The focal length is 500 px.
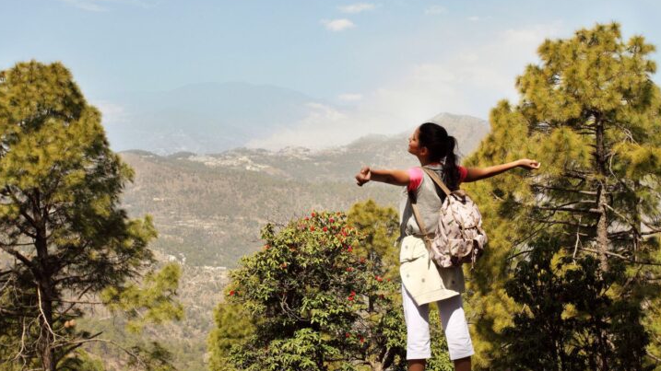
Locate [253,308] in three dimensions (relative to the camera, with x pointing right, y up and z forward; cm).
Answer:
(-148, -238, 969)

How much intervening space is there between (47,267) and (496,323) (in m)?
9.01

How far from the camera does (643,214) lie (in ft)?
30.8

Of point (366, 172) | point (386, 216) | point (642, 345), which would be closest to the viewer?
point (366, 172)

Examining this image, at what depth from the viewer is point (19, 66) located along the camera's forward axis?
10.9 m

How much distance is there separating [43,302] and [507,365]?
9.70 meters

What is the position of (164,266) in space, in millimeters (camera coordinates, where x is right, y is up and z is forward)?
(-3713, -1822, 11389)

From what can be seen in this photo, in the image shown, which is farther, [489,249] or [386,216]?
[386,216]

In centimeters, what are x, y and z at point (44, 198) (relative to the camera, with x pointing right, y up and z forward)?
(-564, -26, 1014)

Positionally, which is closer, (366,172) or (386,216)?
(366,172)

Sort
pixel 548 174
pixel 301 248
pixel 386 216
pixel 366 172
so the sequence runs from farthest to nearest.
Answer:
pixel 386 216
pixel 301 248
pixel 548 174
pixel 366 172

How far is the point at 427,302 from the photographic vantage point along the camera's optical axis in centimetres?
260

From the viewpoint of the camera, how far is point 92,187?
422 inches

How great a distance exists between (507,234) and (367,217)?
8136 mm

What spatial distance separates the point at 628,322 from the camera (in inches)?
149

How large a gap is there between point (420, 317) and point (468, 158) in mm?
10494

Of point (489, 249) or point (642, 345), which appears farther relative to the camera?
point (489, 249)

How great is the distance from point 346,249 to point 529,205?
3613 mm

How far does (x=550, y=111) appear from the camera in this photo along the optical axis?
8.67m

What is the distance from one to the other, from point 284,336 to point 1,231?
6111 millimetres

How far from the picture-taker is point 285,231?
9941mm

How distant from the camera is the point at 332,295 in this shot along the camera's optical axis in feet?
31.2

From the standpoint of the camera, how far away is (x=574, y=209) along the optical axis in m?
8.37
